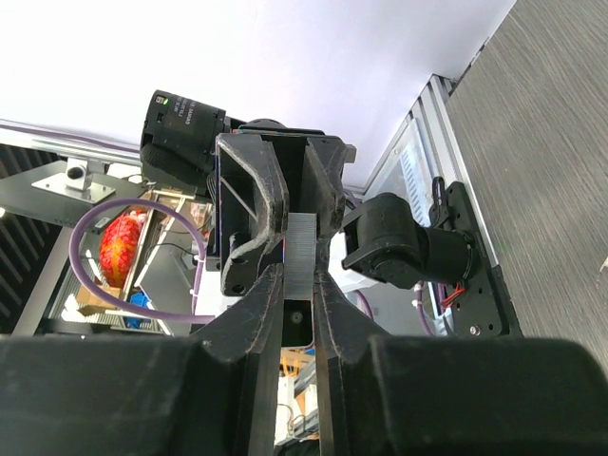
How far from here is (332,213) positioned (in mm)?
145

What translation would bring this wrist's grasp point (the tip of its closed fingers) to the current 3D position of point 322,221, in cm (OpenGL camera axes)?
(1.0, 2.0, -0.8)

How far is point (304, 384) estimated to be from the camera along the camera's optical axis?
901 mm

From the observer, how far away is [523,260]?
1.173 ft

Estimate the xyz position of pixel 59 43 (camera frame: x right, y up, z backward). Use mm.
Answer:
(-350, 263, -524)

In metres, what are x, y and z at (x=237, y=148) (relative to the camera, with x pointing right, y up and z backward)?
(-0.031, 0.036, -0.172)

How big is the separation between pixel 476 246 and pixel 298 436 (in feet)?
2.175

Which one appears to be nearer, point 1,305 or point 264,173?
point 264,173

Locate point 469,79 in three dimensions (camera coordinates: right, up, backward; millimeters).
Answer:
(218, 197, -490)

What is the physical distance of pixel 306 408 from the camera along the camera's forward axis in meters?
0.869

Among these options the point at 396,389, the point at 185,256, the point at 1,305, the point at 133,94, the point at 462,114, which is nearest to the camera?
the point at 396,389

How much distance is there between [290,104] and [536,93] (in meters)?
0.364

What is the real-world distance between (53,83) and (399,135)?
570 millimetres

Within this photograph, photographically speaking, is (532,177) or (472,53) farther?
(472,53)

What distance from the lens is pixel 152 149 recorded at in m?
0.259

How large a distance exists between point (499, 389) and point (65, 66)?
0.691 m

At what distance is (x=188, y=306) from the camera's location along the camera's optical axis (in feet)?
2.372

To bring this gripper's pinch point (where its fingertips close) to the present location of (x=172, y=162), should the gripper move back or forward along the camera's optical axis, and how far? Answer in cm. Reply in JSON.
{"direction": "forward", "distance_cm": 11.9}

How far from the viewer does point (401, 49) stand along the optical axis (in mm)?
549

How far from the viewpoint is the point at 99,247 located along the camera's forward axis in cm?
266.7

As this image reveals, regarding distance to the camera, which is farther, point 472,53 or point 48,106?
point 48,106

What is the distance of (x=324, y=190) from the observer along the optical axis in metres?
0.154

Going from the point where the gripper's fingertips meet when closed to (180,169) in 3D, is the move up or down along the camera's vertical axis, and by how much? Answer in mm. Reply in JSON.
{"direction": "up", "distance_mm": 61}

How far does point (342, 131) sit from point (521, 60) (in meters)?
0.310

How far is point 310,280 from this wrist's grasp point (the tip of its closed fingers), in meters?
0.011

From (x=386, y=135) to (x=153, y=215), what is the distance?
2.393 m

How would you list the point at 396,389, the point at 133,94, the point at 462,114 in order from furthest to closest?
the point at 133,94 → the point at 462,114 → the point at 396,389
